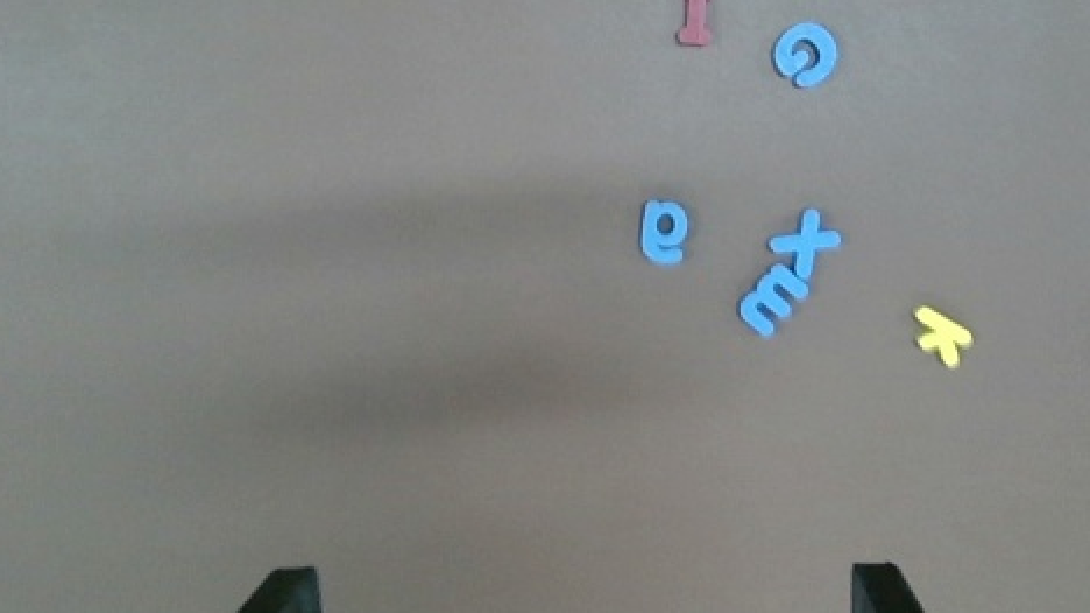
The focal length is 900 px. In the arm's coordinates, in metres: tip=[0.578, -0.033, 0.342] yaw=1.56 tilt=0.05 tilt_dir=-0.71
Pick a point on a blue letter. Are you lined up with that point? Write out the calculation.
Blue letter: at (660, 245)
Spot straight below the gripper: (641, 264)
Error right in the image ~ 0.011 m
Error up in the image ~ 0.011 m
Image right, in the arm's axes = (cos(yaw), sin(yaw)) = (cos(1.56), sin(1.56)) = (0.011, 1.000)
Image up, in the arm's axes = (-sin(yaw), cos(yaw)) = (-1.000, 0.011)
Move = error right * image right + error up * image up = 0.011 * (0.011, 1.000) + 0.011 * (-1.000, 0.011) = (-0.011, 0.011) m
Target = tip + move = (0.578, -0.033) + (-0.011, 0.011) = (0.567, -0.022) m
Distance to move = sqrt((-0.011)**2 + 0.011**2) = 0.016 m
Lined up (within 0.02 m)? 0.016 < 0.02, so yes
